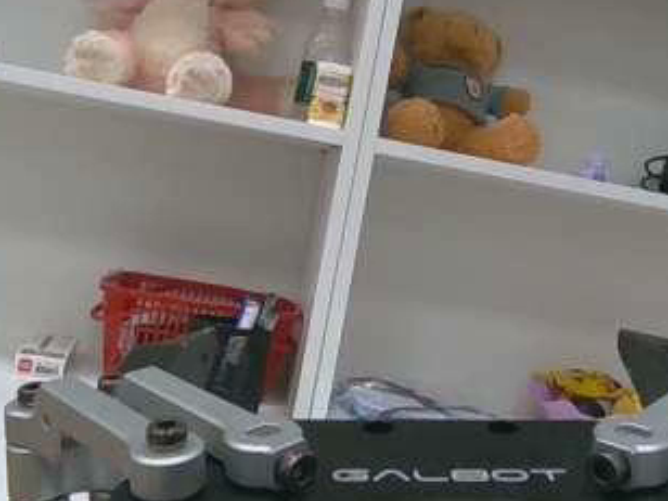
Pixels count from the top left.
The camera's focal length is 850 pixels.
camera-to-spot at pixel (x=482, y=283) distance - 125.5 cm
sensor-to-spot at pixel (x=332, y=300) distance - 98.8 cm
true distance the spot at pixel (x=482, y=283) to the spot at pixel (x=289, y=335) - 33.5 cm
